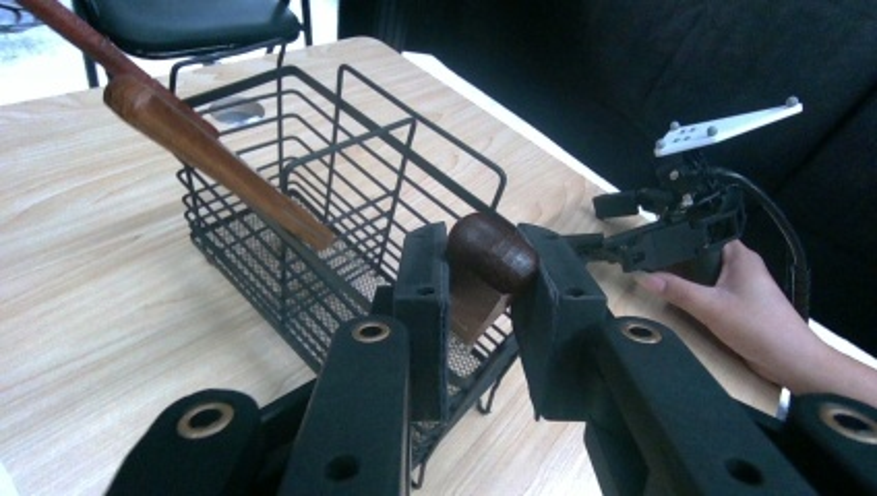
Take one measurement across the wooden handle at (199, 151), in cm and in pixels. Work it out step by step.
Real size ≈ 9.0 cm
Edges: (110, 83), (323, 247)
Size in pixels = √((323 − 110)² + (247 − 83)²) = 269 px
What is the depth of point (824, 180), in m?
0.98
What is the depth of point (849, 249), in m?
1.01
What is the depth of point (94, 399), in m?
0.23
